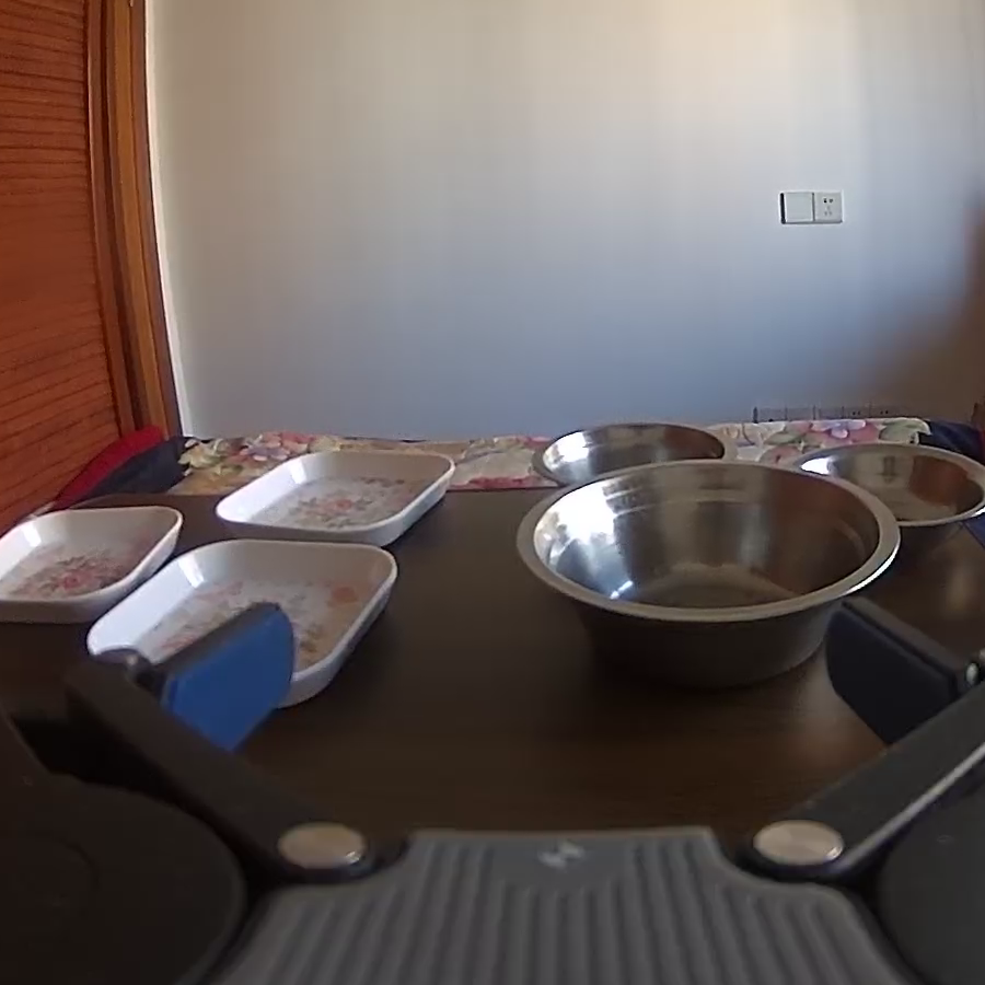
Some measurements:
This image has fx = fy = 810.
(1) I'm wondering how far the larger steel bowl at pixel 697,571 is from the small steel bowl at pixel 934,493. In inches, please. Roughly is fine.
Solution: Somewhere around 7 in.
(2) Can I get the width of the larger steel bowl at pixel 697,571, in inches? Roughly is fine.
Solution: 6 in or so.
(3) distance from camera to the larger steel bowl at pixel 697,571, in inches? Roughly is fine.
Solution: 16 in from the camera.
